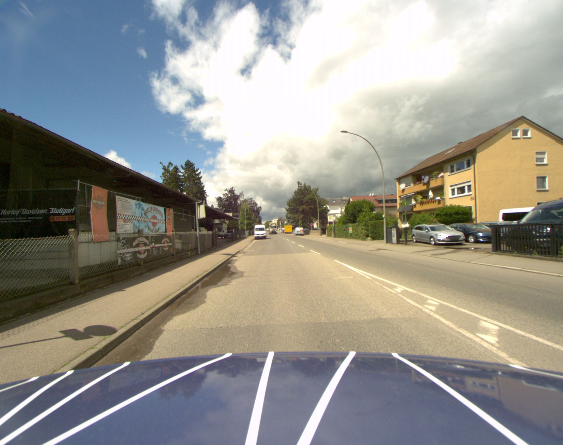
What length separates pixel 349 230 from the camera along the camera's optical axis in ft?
101

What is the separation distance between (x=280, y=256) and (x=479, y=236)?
13883 mm

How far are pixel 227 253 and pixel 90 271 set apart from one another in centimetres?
1023

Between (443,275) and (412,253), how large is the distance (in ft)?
23.1

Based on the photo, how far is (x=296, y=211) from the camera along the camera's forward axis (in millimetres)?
60461

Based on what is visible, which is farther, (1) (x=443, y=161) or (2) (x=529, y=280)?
(1) (x=443, y=161)

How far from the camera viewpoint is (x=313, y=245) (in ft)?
73.4

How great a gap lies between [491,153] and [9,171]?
121 ft

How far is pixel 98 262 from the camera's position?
24.7 ft

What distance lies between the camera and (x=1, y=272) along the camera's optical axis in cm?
643

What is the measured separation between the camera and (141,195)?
16590mm

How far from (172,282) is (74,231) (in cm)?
305

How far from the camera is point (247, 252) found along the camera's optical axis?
1838cm

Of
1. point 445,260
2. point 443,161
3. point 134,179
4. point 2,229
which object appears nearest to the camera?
point 2,229

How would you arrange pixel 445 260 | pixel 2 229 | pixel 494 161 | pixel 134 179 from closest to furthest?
pixel 2 229 → pixel 445 260 → pixel 134 179 → pixel 494 161

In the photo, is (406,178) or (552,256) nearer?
(552,256)

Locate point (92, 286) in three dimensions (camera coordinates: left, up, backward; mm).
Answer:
(4746, -1604, -5746)

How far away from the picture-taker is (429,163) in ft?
114

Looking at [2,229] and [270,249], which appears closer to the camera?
[2,229]

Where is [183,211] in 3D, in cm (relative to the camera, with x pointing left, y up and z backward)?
(1149, 130, -2762)

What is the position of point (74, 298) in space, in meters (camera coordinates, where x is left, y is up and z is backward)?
(4.68, -1.70, -5.14)

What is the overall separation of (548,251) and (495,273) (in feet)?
10.4

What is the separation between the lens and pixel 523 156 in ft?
87.3
